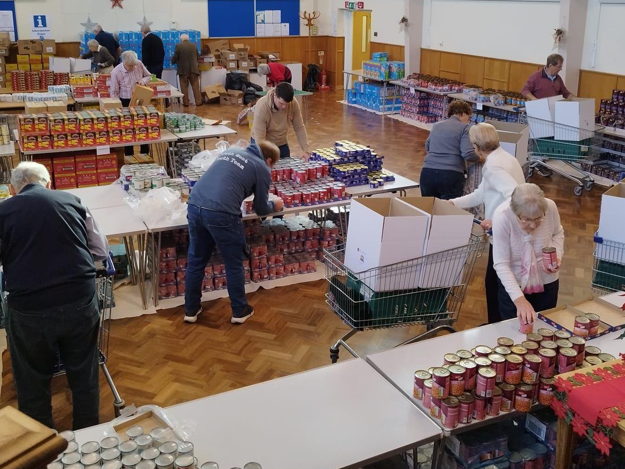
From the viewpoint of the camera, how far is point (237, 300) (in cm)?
547

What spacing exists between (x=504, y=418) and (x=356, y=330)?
50.6 inches

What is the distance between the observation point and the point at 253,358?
503 centimetres

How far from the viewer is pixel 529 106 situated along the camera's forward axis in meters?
9.00

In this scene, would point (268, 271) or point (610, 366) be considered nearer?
point (610, 366)

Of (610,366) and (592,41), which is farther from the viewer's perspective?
(592,41)

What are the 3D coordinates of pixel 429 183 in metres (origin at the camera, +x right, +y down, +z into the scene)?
(1.11, -0.48, 6.46)

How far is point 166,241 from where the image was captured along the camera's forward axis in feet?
20.1

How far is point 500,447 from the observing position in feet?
10.2

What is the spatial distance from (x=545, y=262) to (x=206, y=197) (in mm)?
2488

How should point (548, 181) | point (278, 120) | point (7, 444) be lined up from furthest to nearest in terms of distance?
point (548, 181) > point (278, 120) > point (7, 444)

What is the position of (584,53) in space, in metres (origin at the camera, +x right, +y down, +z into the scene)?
(4.22, -2.81, 10.67)

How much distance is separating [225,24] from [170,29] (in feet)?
5.00

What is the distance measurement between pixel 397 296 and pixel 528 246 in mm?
803

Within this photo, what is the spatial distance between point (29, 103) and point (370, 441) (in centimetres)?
829

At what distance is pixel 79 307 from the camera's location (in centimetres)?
358

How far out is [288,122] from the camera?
717cm

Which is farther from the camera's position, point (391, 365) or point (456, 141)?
point (456, 141)

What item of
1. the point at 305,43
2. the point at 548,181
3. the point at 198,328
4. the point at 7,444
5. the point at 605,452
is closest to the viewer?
the point at 7,444

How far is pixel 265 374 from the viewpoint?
4.80 m

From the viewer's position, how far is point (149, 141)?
26.3 feet

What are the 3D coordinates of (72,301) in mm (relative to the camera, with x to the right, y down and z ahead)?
(-1273, 355, 3556)

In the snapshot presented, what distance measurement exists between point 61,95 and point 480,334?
334 inches
